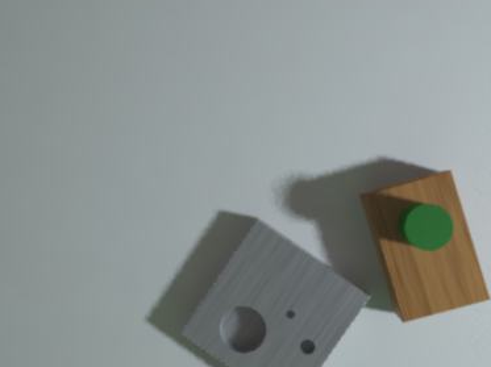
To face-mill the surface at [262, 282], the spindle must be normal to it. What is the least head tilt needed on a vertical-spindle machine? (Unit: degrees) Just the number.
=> 0
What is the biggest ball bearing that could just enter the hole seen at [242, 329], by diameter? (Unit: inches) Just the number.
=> 0.9
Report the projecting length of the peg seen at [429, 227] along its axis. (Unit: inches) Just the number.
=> 0.6
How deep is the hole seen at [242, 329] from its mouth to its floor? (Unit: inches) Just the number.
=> 0.3
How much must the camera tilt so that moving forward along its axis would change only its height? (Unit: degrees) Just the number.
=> 5
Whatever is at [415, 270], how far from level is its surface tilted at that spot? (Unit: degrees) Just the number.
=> 0
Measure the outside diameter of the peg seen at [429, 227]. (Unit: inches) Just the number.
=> 0.8
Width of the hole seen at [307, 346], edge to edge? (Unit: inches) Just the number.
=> 0.3
